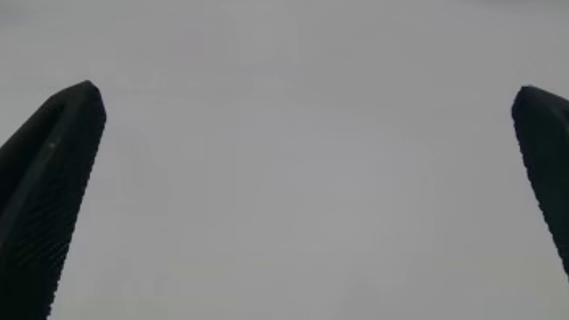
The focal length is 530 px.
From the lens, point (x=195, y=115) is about 313 mm away.
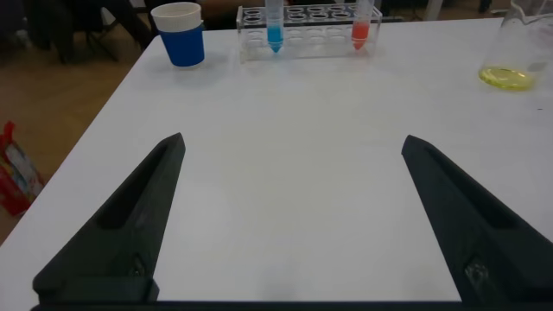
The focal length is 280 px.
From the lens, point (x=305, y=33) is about 489 mm away.
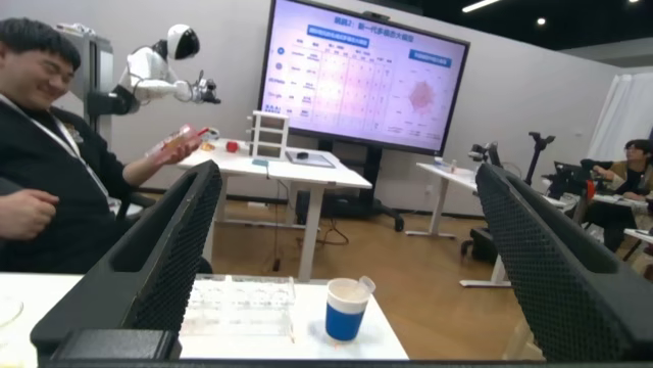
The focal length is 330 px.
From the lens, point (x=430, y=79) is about 3124 mm away.
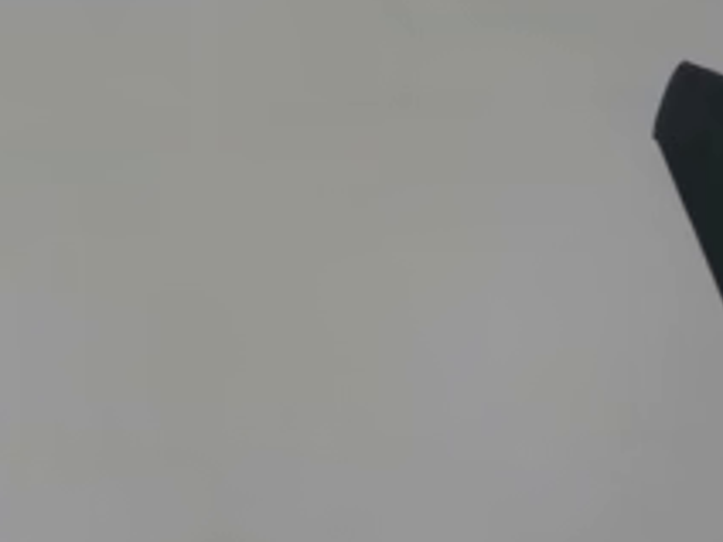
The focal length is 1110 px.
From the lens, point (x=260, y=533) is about 241 mm away.
